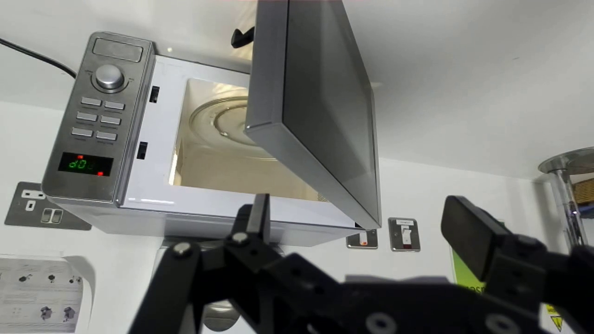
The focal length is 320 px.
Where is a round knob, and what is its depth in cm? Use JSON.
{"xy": [108, 73], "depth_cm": 41.8}
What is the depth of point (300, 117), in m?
0.207
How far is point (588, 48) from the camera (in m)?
0.470
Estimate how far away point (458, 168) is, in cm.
94.3
